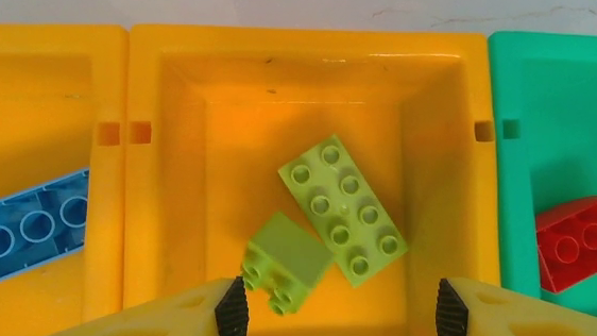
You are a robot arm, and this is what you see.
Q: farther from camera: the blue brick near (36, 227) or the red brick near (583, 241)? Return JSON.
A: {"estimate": "red brick"}
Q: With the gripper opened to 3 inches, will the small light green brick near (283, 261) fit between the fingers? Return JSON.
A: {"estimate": true}
